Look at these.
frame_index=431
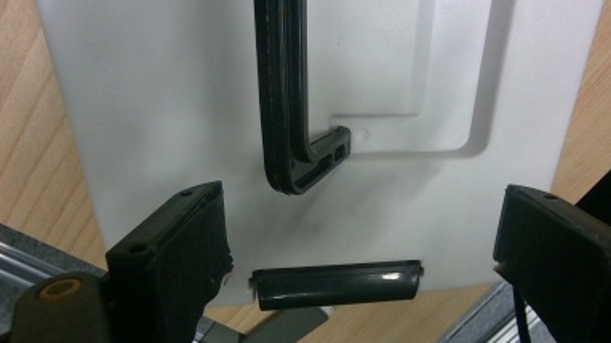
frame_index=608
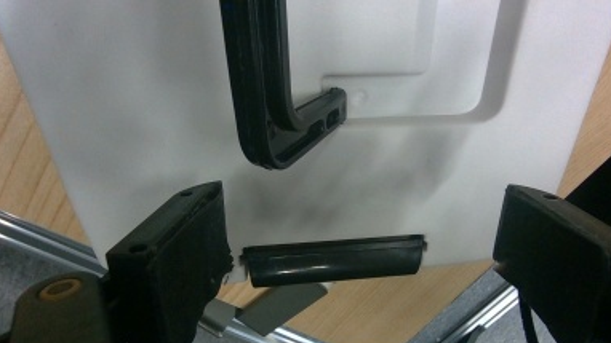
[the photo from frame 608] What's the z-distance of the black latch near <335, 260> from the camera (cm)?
The camera is 12.9 centimeters from the black latch near <335, 260>.

